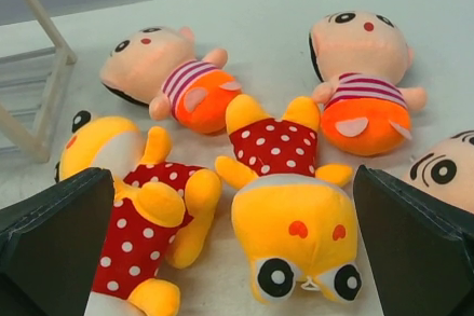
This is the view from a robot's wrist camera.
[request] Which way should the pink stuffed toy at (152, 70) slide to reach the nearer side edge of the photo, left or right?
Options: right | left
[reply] left
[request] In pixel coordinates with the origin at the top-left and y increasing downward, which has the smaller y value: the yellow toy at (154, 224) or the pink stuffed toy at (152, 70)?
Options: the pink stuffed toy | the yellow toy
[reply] the pink stuffed toy
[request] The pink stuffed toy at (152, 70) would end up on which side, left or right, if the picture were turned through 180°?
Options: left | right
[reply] right
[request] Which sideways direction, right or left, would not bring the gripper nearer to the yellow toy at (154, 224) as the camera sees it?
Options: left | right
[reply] right
